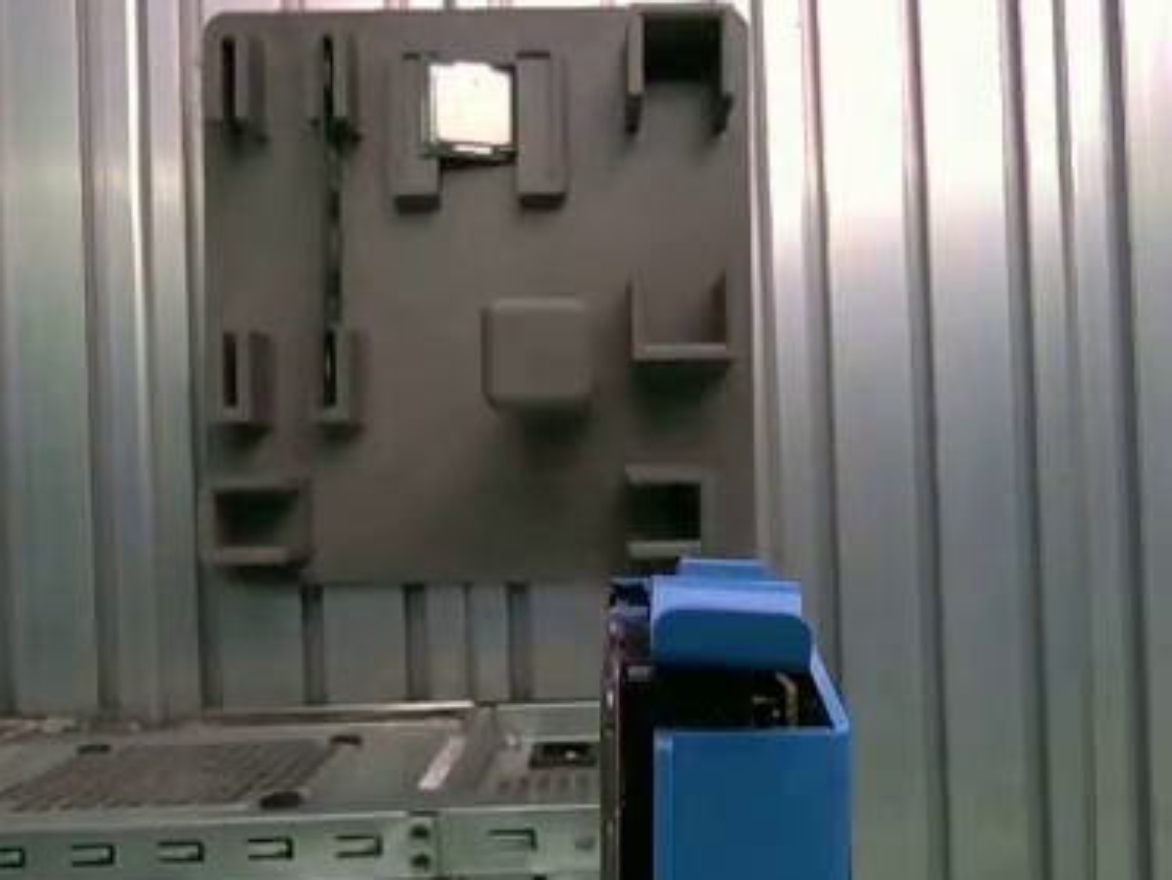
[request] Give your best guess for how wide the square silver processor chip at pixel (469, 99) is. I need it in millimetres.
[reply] 31 mm
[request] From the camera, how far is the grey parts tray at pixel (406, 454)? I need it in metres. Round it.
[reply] 0.47 m
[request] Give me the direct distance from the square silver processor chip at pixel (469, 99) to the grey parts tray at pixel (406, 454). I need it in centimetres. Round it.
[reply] 13 cm
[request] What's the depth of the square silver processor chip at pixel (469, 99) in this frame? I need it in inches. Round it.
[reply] 18 in
